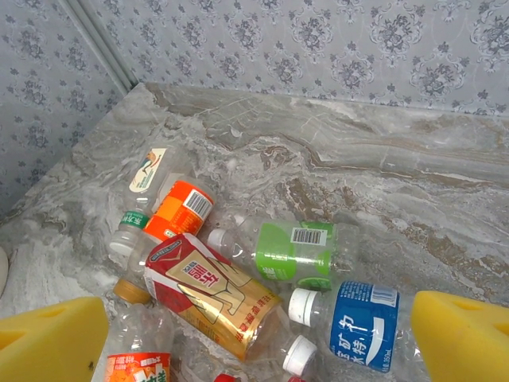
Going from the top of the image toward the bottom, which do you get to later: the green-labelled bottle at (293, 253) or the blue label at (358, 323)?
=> the blue label
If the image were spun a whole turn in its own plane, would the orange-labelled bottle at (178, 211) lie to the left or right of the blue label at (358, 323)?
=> left
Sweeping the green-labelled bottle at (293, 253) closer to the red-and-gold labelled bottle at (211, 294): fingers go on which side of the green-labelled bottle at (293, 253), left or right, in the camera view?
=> right
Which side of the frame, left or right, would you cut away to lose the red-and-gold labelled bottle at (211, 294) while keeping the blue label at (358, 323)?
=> left
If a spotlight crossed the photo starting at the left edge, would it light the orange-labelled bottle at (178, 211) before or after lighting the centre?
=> before
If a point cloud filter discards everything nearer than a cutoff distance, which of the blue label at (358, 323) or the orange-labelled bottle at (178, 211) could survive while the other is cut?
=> the orange-labelled bottle
